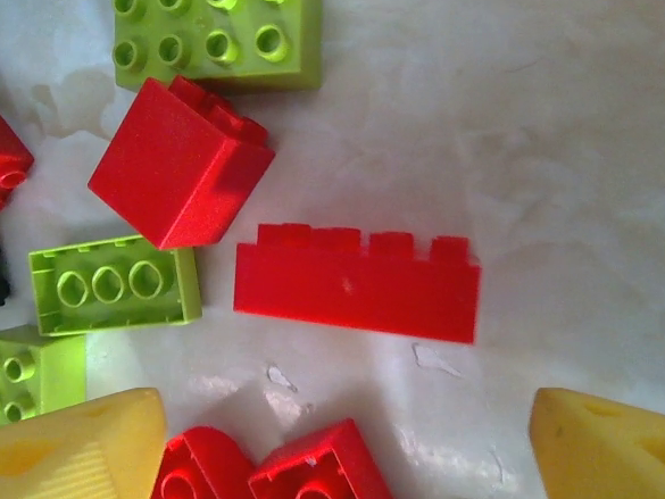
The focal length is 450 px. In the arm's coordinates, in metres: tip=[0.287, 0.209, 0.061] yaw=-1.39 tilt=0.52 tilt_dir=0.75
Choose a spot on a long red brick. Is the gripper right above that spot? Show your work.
Long red brick: at (357, 287)
Spot straight below the gripper: (394, 349)
Error right in the picture: about -0.003 m
Error up in the picture: about 0.024 m
Picture right, in the arm's axes = (cos(yaw), sin(yaw)) = (cos(-1.39), sin(-1.39)) = (0.180, -0.984)
Picture up, in the arm's axes = (-sin(yaw), cos(yaw)) = (0.984, 0.180)
Move = error right * picture right + error up * picture up = -0.003 * (0.180, -0.984) + 0.024 * (0.984, 0.180) = (0.023, 0.007) m
New position = tip + move = (0.287, 0.209) + (0.023, 0.007) = (0.310, 0.216) m
Length of the move = sqrt(0.023^2 + 0.007^2) = 0.024 m
Lined up (within 0.02 m)? 0.024 >= 0.02, so no
